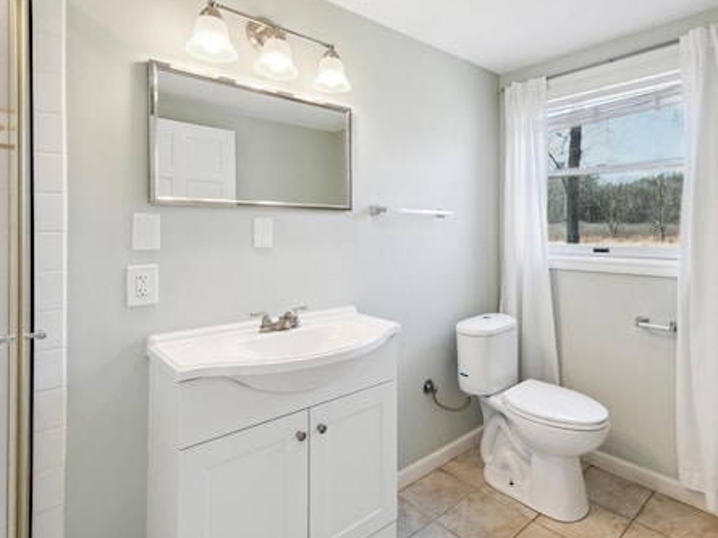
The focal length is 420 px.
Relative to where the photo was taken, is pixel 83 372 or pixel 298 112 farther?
pixel 298 112

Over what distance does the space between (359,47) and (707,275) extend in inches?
71.7

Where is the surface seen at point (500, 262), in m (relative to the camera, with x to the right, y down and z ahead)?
(0.91, -0.04, 2.58)

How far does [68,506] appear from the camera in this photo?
53.2 inches

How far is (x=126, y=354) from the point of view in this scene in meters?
1.41

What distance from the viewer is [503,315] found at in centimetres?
230

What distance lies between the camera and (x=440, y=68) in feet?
7.30

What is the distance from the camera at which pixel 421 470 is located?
220 centimetres

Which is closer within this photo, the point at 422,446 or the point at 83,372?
the point at 83,372

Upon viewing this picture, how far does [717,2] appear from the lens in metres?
1.63

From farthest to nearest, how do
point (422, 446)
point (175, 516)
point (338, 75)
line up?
point (422, 446) → point (338, 75) → point (175, 516)

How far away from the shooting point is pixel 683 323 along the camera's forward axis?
173 cm

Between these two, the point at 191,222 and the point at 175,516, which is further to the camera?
the point at 191,222

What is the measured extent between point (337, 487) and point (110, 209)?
1.15m

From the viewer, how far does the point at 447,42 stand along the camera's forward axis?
2.15 m

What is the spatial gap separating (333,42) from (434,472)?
7.11 feet

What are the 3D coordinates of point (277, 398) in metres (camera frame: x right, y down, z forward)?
(-0.24, 0.39, 1.32)

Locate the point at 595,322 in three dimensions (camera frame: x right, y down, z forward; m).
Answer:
(1.28, 0.29, 2.13)

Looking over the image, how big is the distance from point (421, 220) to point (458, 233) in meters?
0.32

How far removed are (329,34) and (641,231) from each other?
1.78 metres

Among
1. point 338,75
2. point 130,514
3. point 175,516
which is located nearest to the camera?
point 175,516

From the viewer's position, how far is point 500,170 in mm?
2566

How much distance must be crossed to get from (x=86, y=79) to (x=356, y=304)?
122 centimetres
